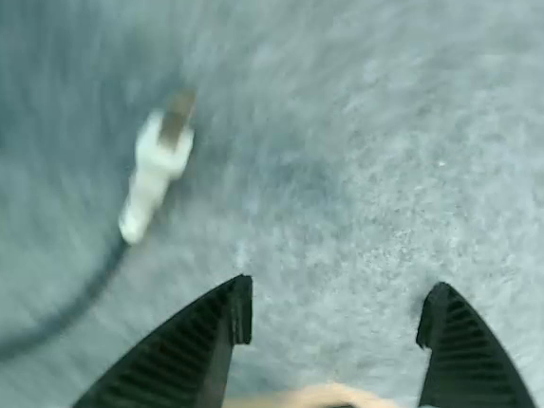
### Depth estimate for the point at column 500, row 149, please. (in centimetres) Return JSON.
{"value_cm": 13.6}

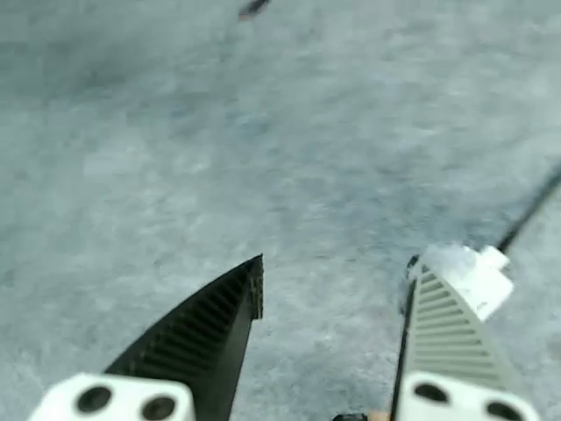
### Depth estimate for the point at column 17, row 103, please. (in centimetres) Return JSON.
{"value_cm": 17.3}

